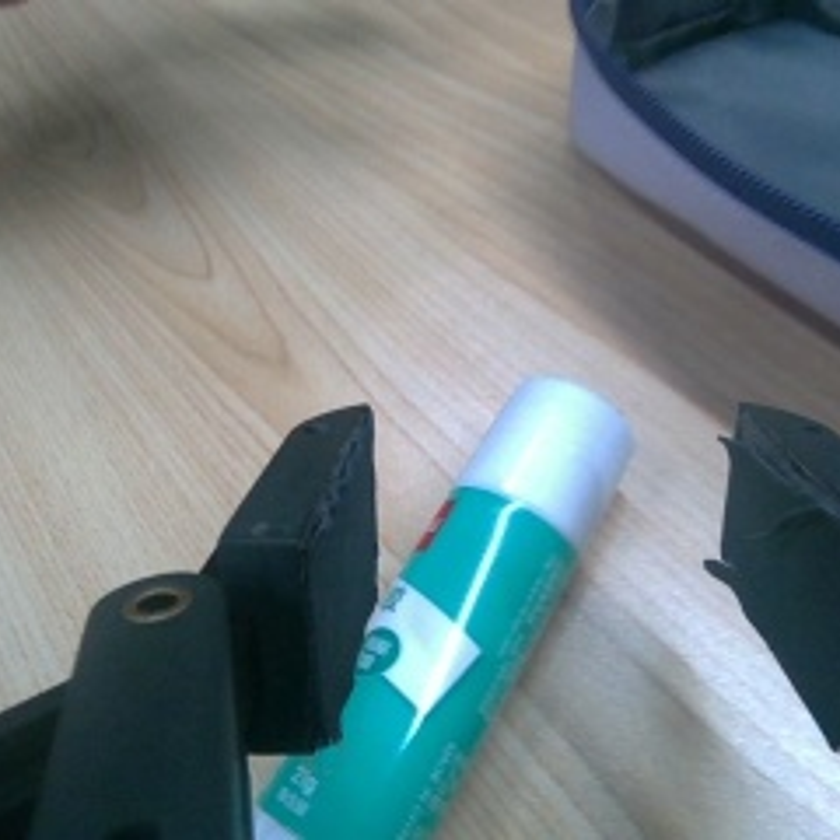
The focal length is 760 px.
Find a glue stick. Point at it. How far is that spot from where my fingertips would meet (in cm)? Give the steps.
Where the fingertips would meet: at (548, 463), depth ≈ 11.2 cm
Glue stick: at (484, 614), depth ≈ 12.0 cm
Forward = object depth − fingertip depth = 12.0 − 11.2 = 0.8 cm
Right of the fingertips ≈ -0.9 cm
Down from the fingertips ≈ 2.4 cm
Straight-line distance = √(forward² + right² + down²) = √(0.8² + (-0.9)² + 2.4²) = 2.7 cm
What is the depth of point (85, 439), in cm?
17.1
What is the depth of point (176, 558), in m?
0.151
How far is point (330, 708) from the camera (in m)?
0.075
